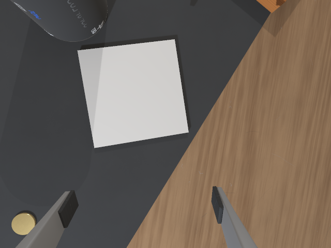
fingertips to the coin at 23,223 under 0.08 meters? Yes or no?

No

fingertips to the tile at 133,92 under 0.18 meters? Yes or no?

Yes

